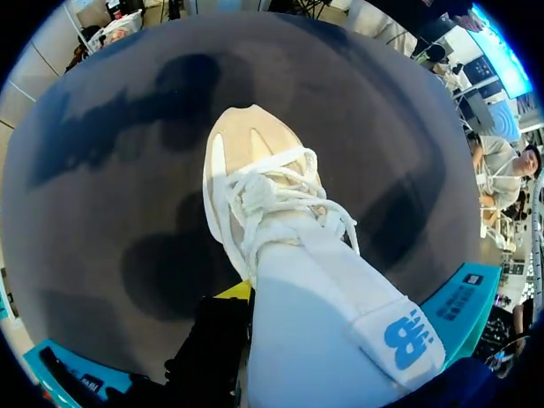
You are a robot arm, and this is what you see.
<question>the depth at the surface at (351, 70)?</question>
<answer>It's 24.6 centimeters away.</answer>
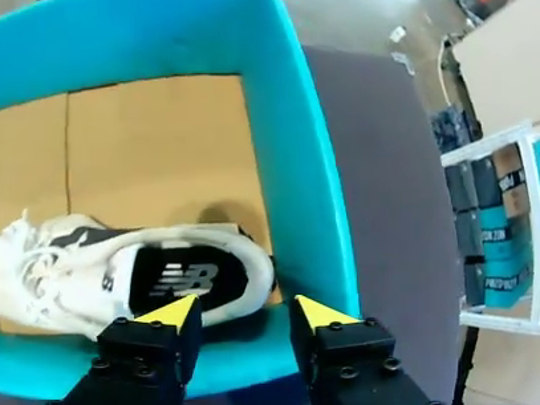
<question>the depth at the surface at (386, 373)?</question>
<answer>It's 6.8 centimeters away.</answer>
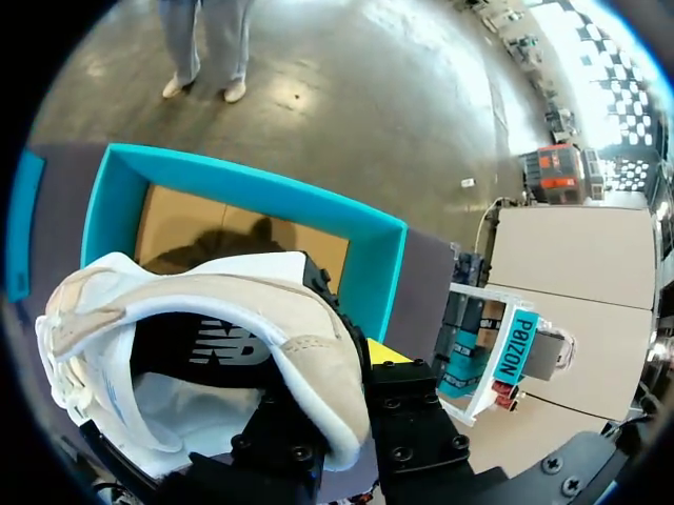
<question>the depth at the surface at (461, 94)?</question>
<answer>It's 182.6 centimeters away.</answer>
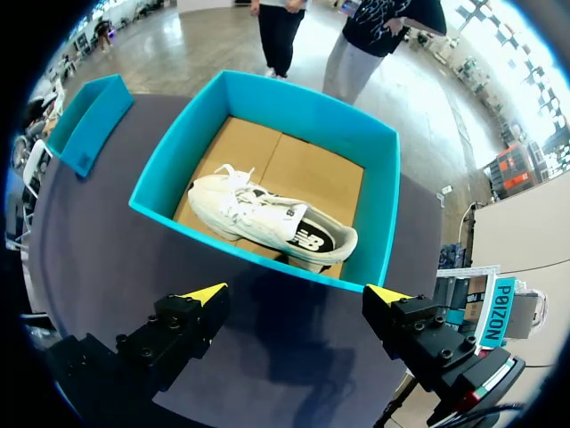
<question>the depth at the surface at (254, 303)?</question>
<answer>It's 31.7 centimeters away.</answer>
